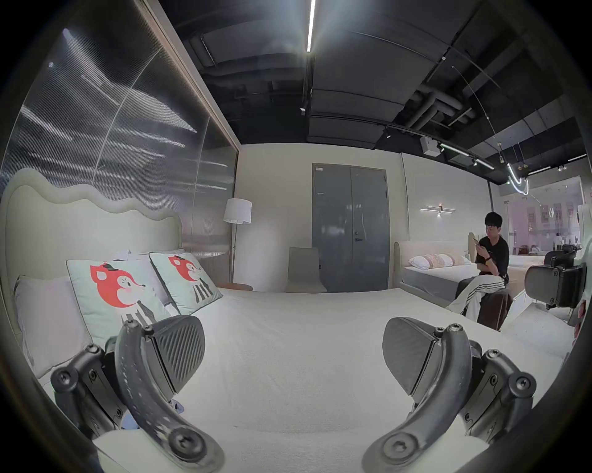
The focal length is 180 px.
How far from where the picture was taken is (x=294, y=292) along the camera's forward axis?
1654 millimetres

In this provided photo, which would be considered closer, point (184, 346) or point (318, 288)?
point (184, 346)

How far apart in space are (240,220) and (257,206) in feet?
2.595

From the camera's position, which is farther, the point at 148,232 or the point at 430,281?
the point at 430,281

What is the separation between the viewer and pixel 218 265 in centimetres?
237.5

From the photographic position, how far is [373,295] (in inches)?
47.26

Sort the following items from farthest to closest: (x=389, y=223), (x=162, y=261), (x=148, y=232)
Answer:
(x=389, y=223)
(x=148, y=232)
(x=162, y=261)

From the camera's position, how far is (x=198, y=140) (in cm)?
164.5

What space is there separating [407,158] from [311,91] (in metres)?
2.524

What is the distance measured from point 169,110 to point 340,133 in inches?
103.06

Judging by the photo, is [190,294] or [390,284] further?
[390,284]

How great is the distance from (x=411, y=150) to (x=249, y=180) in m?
3.529

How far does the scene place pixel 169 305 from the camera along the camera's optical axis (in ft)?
2.638

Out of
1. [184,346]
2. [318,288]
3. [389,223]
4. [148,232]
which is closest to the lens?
[184,346]

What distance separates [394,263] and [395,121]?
121.65 inches

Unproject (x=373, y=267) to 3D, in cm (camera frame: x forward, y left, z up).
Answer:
(293.6, -138.7, -55.8)

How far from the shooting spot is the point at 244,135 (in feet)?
9.930

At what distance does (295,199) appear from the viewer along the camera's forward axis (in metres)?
2.958

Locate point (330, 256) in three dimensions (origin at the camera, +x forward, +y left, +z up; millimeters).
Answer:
(2924, -569, -348)

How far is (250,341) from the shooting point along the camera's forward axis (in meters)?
0.603

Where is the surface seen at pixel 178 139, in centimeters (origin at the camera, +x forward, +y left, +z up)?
(129.8, 115.3, 94.6)

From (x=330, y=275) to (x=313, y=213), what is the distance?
3.582ft

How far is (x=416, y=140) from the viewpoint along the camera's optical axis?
3.069 meters
